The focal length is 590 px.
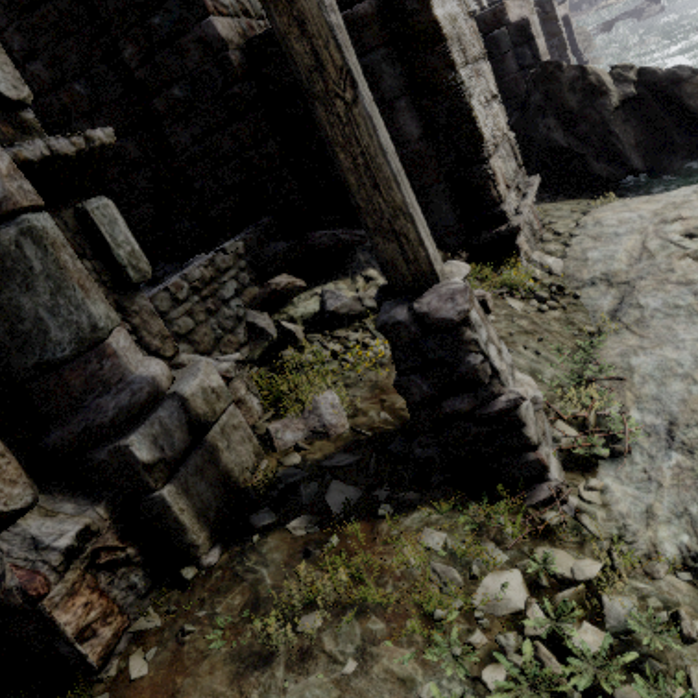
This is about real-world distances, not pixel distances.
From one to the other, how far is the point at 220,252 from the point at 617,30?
41.6 meters

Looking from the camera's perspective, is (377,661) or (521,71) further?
(521,71)

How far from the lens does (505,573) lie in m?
2.92

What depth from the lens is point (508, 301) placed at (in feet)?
19.8

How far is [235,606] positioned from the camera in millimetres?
3076

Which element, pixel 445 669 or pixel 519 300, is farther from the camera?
pixel 519 300

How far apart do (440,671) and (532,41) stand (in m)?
14.4

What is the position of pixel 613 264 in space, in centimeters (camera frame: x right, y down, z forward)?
(315, -99, 669)

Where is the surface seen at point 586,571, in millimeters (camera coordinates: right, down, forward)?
(1194, 1107, 2842)

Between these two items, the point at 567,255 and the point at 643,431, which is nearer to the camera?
the point at 643,431

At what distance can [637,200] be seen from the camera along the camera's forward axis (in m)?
8.35

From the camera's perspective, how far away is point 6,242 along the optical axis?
10.2ft

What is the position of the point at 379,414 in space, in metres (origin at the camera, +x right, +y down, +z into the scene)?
(0.25, 0.48, 4.34)

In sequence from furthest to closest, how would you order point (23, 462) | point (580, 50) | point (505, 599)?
point (580, 50), point (23, 462), point (505, 599)

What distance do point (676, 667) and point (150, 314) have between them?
3778 millimetres

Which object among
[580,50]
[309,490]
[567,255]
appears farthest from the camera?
[580,50]

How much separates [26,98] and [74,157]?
0.48 metres

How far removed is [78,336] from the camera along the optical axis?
3.31 meters

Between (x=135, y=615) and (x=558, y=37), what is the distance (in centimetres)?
2415

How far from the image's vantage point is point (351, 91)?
2969mm

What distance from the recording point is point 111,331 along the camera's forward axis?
3527mm

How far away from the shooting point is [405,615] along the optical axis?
2.81 m

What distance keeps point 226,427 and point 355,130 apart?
6.54 ft
